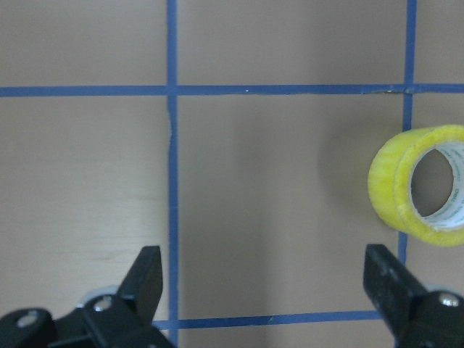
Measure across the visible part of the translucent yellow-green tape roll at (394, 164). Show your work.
Real size ≈ 10.2 cm
Edge pixels: (416, 129), (416, 236)
Size in pixels = 236 - 129 = 107 px
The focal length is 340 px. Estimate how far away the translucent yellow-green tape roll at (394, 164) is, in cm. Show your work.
Depth = focal length × real size / size in pixels = 340 × 10.2 / 107 = 32.4 cm
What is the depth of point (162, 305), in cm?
34.9
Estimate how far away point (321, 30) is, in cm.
34.5
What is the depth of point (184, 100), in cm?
34.0
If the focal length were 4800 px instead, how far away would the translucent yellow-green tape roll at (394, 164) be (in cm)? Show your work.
Depth = focal length × real size / size in pixels = 4800 × 10.2 / 107 = 457.6 cm
